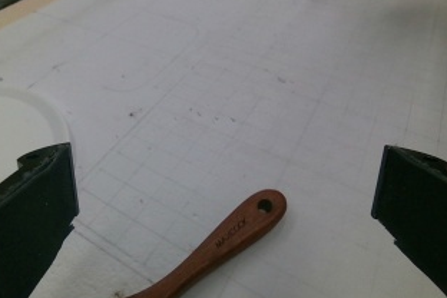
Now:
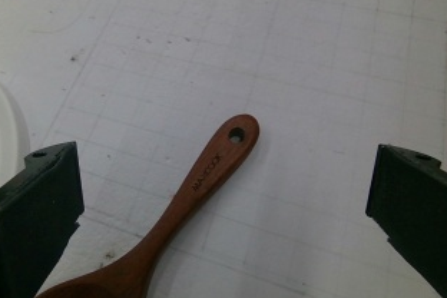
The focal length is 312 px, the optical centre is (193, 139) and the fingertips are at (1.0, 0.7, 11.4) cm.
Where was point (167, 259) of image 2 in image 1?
out of view
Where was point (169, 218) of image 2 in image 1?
[186, 268]
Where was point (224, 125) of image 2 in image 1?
[254, 195]
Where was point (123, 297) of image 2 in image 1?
out of view
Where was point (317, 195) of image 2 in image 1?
[336, 283]
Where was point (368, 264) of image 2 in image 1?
out of view
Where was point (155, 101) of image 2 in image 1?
[194, 163]
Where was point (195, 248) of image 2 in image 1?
out of view
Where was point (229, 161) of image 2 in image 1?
[254, 228]
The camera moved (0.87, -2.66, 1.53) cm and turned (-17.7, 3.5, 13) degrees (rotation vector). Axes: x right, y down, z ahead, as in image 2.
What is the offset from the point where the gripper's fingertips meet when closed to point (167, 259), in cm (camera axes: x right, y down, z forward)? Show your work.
Match in image 1: out of view, so can't triangulate
Depth by eye ≈ 17.3 cm
Right of the camera = (x - centre x) * depth / focal length = (167 - 193) * 17.3 / 312 = -1.4 cm
Down from the camera = (y - centre y) * depth / focal length = (259 - 139) * 17.3 / 312 = 6.7 cm
Offset = (right, down, depth) - fingertips = (-1.4, 6.7, 17.3) - (1.0, 0.7, 11.4) = (-2.4, 6.0, 5.9) cm
Between the fingers? no
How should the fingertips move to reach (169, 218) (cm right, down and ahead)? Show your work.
Match in image 1: (186, 268)
Lens distortion: small
With the camera's turn undone = (186, 268) rotated by (17.7, -3.5, -13) degrees = (185, 166)
Shift in y = 166 - 218 = -52 px
Pixels from centre = 166 - 139 = 27 px
Depth = (focal length * move down - pixels from centre * move ahead) / shift = (312 * (-2.66) - 27 * 1.53) / (-52) = (-829.92 - 41.31) / (-52) = -871.23 / (-52) = 16.8 cm
Right of the camera = (x - centre x) * depth / focal length = (169 - 193) * 16.8 / 312 = -1.3 cm
Down from the camera = (y - centre y) * depth / focal length = (218 - 139) * 16.8 / 312 = 4.3 cm
Offset = (right, down, depth) - fingertips = (-1.3, 4.3, 16.8) - (1.0, 0.7, 11.4) = (-2.3, 3.6, 5.4) cm
Between the fingers? no
